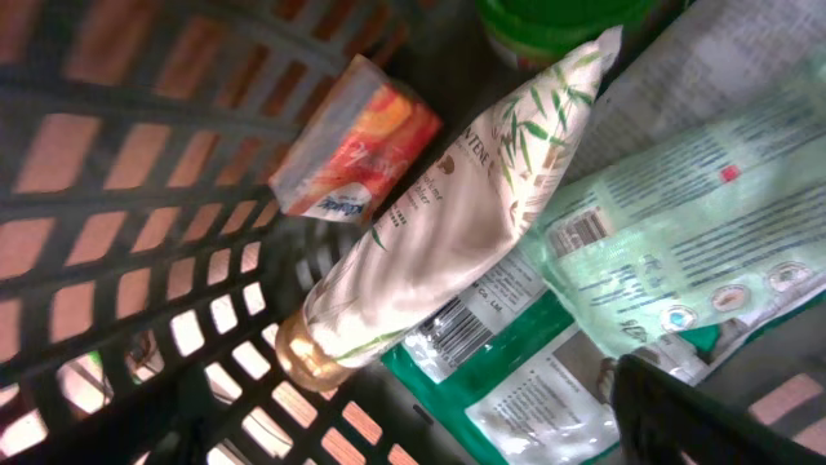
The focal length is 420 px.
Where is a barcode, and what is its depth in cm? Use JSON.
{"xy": [454, 331], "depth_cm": 22.3}
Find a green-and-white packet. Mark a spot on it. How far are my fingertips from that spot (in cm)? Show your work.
Where the fingertips would meet: pixel (409, 381), depth ~ 9.5 cm
Green-and-white packet: pixel (675, 243), depth ~ 16.0 cm
Ahead = object depth - fingertip depth = 16.0 - 9.5 = 6.5 cm
Right of the fingertips ~ 10.2 cm
Down from the fingertips ~ -3.0 cm
Straight-line distance = sqrt(ahead**2 + right**2 + down**2) = sqrt(6.5**2 + 10.2**2 + (-3.0)**2) = 12.5 cm
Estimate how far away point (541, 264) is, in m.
0.197
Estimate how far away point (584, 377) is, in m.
0.205
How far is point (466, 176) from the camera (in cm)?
18.7
